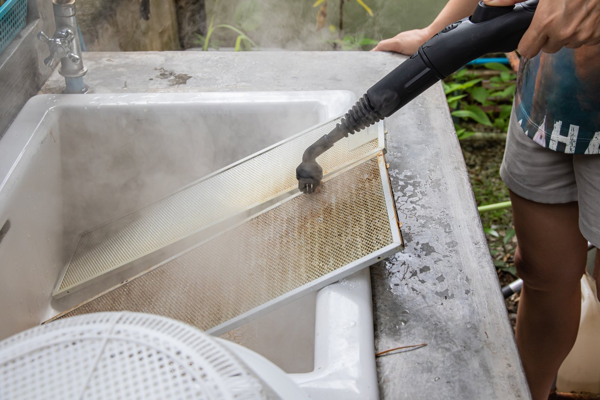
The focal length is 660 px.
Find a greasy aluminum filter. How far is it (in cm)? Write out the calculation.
Location: (269, 255)
Edge pixels: (55, 317), (393, 204)
Size in the image = √((393 − 55)² + (317 − 204)²) = 356 px
Real size ≈ 42.0 cm
Distance from the camera = focal length × real size ÷ size in the image = 660 × 42.0 ÷ 356 = 77.9 cm
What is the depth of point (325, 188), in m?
0.808
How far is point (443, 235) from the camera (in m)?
0.781
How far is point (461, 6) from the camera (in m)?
0.942
